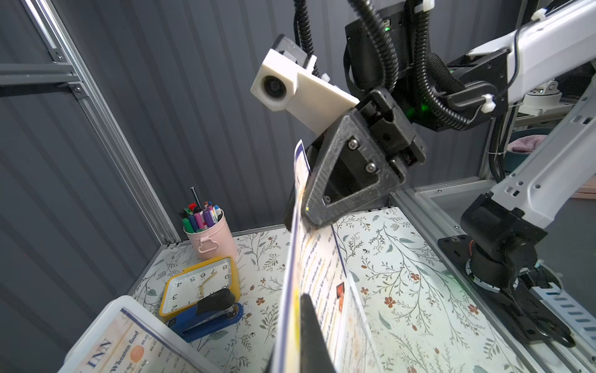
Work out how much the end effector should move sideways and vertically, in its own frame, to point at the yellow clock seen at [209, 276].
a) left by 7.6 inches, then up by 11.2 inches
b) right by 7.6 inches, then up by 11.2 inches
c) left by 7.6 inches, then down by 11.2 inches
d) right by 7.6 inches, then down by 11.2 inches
c
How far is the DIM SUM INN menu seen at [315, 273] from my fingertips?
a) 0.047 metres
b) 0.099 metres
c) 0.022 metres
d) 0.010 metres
c
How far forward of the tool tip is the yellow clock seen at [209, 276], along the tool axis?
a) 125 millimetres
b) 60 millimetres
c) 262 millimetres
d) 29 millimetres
c
